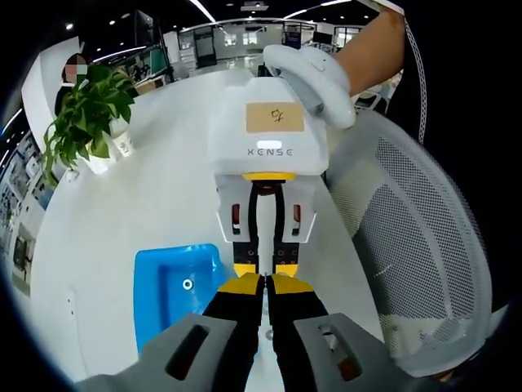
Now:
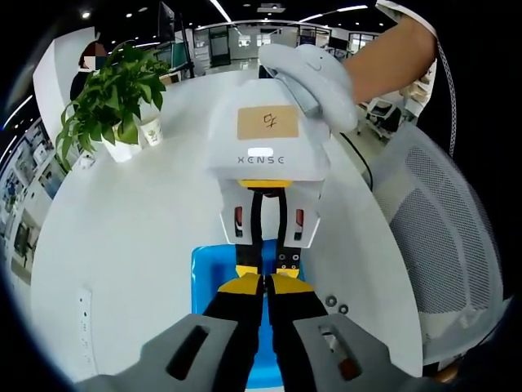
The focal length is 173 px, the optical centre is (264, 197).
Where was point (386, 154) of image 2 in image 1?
[345, 149]
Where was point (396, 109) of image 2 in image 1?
[381, 99]
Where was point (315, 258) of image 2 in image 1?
hidden
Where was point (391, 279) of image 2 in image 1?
[346, 290]
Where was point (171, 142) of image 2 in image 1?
[141, 152]
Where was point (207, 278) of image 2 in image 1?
[154, 281]
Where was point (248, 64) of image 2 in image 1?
[234, 63]
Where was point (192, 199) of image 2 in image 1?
[150, 208]
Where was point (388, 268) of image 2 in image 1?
[342, 277]
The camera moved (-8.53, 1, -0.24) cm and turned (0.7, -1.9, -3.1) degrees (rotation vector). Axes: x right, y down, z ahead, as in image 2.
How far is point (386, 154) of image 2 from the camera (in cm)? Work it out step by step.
Same point in image 1: (345, 149)
Lens distortion: too large to triangulate
Estimated depth ≈ 28.0 cm
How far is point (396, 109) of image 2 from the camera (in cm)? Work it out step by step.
Same point in image 1: (381, 99)
Lens distortion: too large to triangulate
Estimated depth ≈ 140.3 cm
